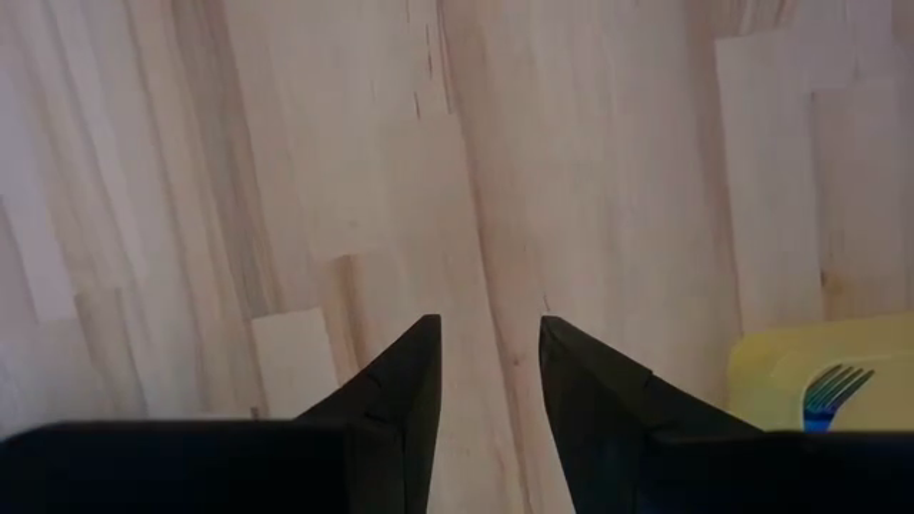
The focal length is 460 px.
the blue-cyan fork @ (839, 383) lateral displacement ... 0.203 metres to the right.
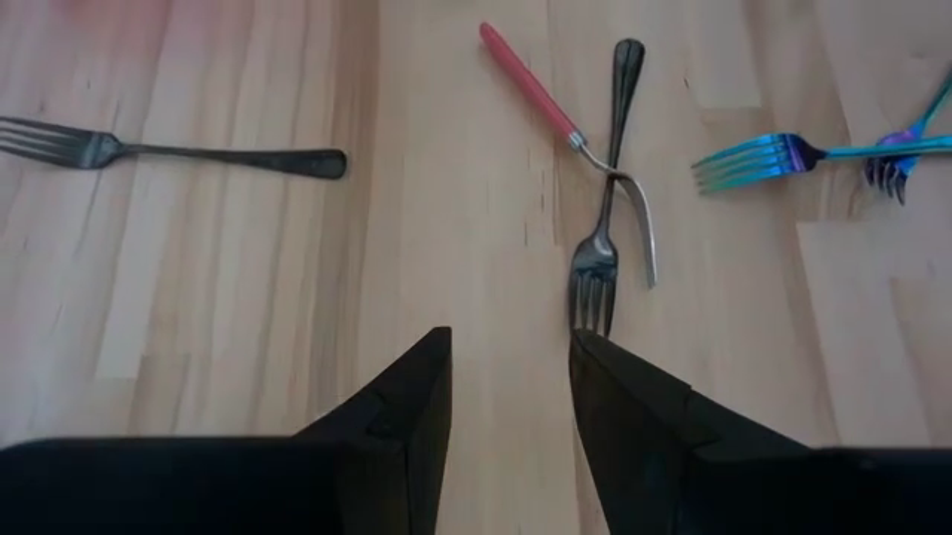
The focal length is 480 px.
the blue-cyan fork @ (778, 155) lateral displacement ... 0.159 metres to the right.
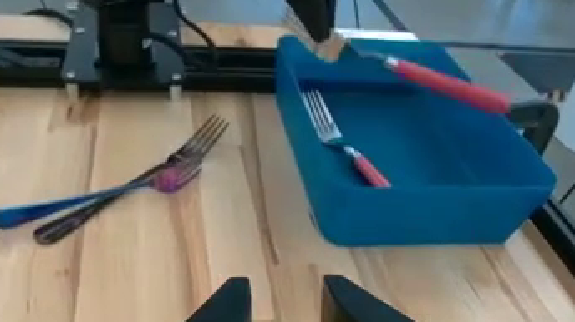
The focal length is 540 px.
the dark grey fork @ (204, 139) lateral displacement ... 0.046 metres to the left.
